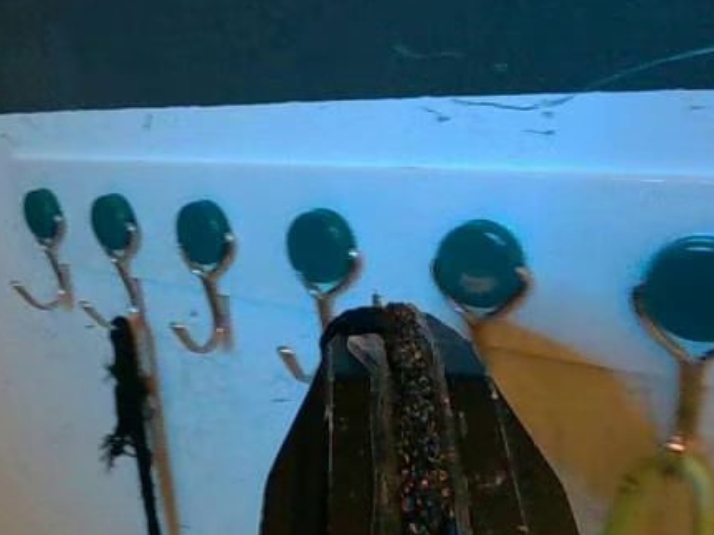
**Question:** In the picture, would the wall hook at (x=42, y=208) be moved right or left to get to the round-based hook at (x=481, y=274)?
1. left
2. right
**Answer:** 2.

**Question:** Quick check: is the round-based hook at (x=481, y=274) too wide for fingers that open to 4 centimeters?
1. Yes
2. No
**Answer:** 2.

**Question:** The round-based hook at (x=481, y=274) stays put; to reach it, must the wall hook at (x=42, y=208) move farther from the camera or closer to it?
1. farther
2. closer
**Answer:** 2.

